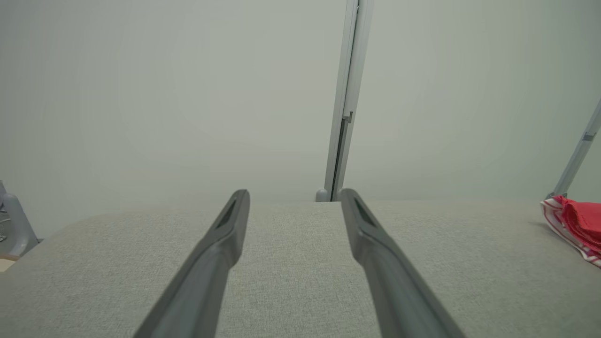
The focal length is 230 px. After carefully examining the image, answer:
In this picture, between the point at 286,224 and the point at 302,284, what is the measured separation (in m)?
0.128

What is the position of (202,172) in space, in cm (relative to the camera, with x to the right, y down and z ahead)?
(-30.2, -2.3, 70.5)

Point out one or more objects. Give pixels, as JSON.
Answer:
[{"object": "garment", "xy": [580, 222]}]

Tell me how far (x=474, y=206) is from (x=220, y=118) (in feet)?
2.197

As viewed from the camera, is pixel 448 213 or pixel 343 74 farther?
pixel 343 74

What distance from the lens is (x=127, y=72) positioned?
22.29 inches

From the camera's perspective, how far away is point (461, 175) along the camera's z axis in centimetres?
85.4

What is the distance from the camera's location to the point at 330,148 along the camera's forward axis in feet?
2.429

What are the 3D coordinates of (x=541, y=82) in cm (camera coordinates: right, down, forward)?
(83.4, -33.8, 74.6)

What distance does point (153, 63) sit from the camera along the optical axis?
0.569 metres

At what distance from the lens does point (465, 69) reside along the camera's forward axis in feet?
2.282

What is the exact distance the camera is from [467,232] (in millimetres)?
382

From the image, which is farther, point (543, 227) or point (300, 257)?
point (543, 227)

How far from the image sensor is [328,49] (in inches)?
24.47

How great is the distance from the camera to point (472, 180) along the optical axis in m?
0.872

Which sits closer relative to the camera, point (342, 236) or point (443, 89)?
point (342, 236)

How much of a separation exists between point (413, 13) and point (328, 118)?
36.5 cm

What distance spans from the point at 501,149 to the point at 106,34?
50.51 inches
